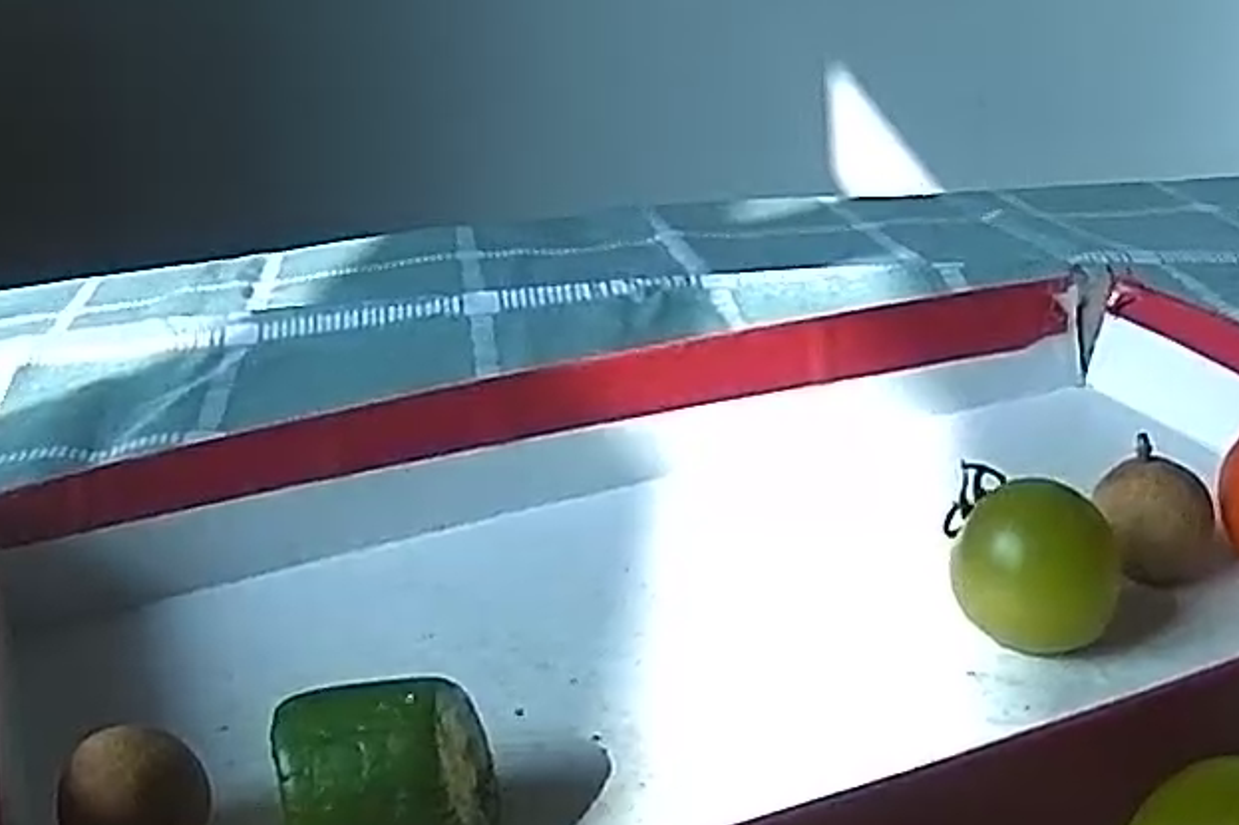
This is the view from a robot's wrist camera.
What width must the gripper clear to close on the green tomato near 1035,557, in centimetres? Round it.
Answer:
about 3 cm
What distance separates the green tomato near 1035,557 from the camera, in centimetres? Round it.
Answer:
about 29 cm
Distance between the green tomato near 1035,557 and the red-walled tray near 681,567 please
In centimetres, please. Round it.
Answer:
about 9 cm
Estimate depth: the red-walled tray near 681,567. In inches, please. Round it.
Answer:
about 13 in
